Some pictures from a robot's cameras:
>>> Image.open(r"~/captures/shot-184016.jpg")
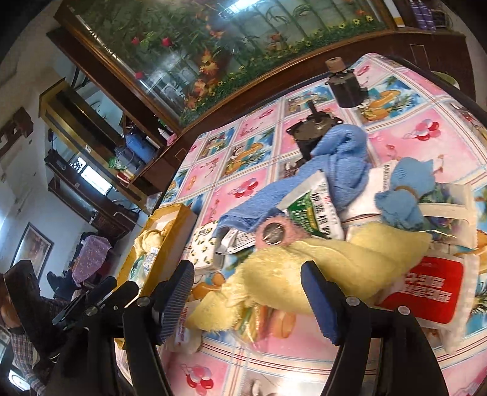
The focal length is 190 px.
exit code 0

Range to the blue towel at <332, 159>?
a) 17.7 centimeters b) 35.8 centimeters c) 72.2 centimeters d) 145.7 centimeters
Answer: a
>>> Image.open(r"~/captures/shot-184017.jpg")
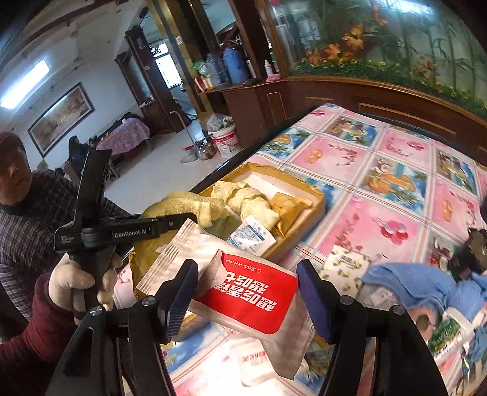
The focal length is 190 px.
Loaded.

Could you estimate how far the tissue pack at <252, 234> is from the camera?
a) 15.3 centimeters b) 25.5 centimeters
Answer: b
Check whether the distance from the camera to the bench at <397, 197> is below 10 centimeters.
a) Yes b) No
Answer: b
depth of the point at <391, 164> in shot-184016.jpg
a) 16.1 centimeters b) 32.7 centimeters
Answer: a
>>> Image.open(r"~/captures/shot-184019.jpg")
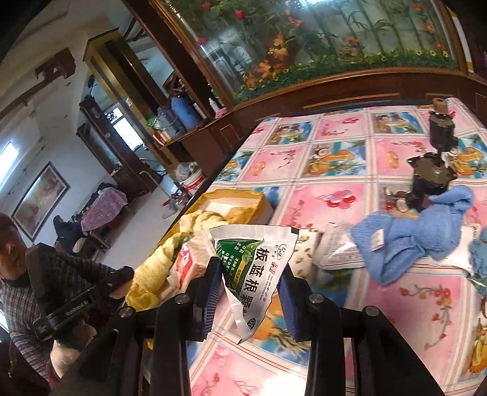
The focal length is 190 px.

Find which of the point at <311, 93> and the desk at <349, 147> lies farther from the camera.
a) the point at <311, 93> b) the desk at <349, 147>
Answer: a
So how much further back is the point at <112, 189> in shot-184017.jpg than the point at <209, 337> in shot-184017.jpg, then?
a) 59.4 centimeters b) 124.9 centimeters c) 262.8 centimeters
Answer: c
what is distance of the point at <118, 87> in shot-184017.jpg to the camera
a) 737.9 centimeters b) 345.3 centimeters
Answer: b
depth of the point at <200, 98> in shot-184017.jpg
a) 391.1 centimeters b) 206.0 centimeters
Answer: b
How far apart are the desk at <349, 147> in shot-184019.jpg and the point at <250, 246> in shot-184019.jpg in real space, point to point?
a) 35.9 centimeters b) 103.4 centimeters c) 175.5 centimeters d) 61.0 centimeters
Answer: a
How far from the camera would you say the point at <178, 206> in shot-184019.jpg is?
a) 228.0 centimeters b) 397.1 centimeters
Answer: a
